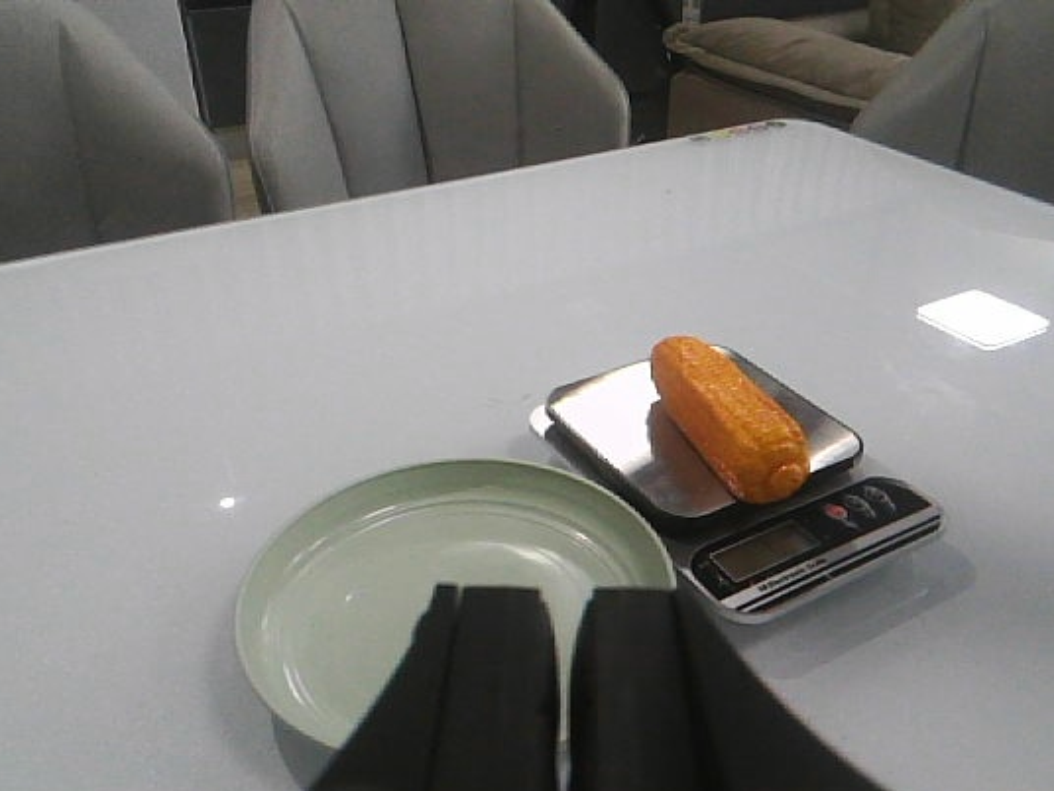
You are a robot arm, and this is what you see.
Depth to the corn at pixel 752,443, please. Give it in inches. 18 in
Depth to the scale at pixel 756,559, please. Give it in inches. 18 in
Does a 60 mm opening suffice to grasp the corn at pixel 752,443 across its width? yep
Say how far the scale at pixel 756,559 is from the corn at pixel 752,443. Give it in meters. 0.06 m
